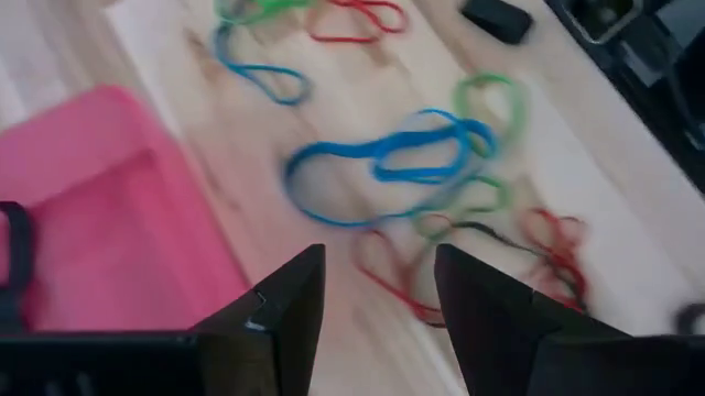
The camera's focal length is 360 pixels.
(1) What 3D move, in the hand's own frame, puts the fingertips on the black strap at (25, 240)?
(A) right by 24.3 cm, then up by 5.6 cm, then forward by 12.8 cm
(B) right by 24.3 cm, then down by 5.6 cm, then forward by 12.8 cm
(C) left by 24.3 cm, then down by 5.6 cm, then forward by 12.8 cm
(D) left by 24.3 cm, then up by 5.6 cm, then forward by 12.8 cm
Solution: C
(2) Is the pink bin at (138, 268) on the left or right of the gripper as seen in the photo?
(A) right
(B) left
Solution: B
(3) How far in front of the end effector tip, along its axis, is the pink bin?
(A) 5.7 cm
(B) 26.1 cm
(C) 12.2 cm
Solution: C
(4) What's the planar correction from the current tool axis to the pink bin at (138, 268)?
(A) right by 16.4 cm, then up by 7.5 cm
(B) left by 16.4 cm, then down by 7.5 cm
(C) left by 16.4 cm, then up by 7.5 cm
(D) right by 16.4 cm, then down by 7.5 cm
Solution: B
